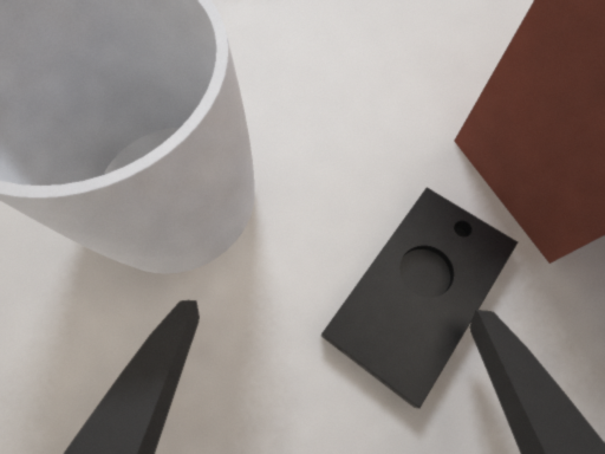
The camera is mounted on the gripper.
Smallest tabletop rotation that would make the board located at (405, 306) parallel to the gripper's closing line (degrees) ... 55
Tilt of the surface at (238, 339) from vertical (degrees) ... 90
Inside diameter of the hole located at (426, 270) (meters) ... 0.023
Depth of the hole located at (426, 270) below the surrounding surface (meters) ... 0.005
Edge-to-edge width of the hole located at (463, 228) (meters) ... 0.008
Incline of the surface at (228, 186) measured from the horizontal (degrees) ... 88
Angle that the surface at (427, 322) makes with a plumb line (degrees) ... 90
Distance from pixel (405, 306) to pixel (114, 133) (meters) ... 0.158
